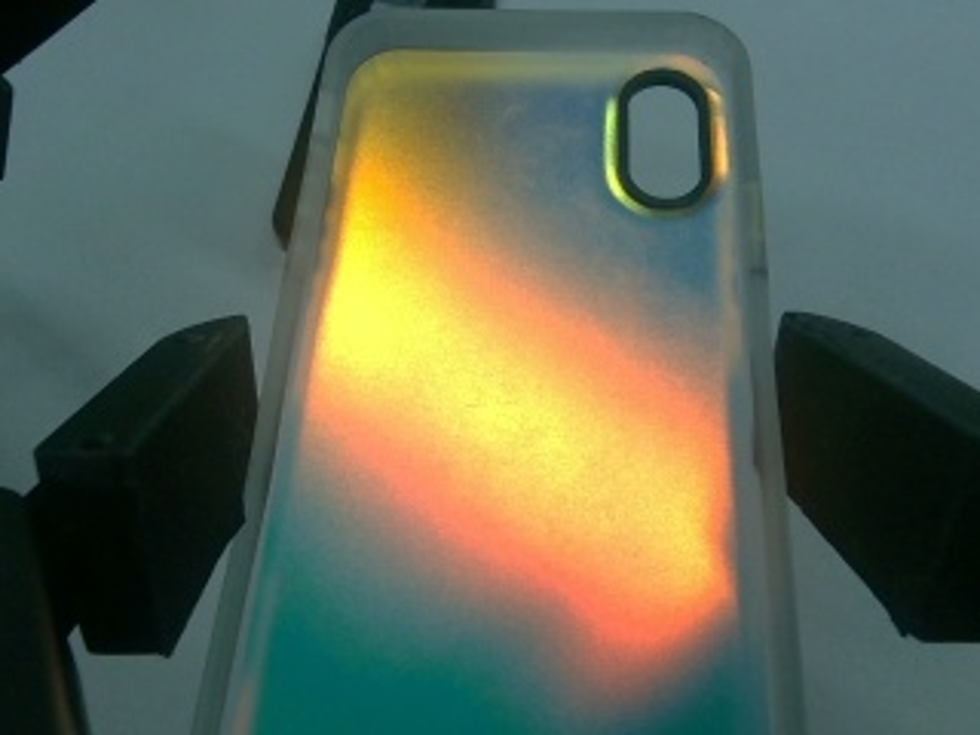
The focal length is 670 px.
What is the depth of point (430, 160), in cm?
9.9
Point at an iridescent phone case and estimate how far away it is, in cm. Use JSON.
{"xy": [512, 577], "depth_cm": 7.9}
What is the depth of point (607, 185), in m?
0.096
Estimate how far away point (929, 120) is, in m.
0.210
